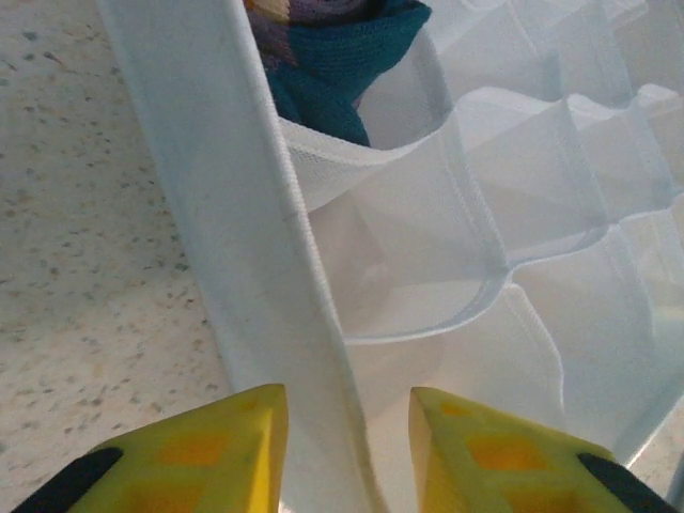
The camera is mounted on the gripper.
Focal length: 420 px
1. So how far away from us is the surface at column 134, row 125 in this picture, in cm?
17.4 centimeters
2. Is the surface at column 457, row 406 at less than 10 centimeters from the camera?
yes
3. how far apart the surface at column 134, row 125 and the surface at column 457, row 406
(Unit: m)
0.168 meters
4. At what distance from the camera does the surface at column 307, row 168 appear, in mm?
131 millimeters
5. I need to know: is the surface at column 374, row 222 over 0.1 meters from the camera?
yes
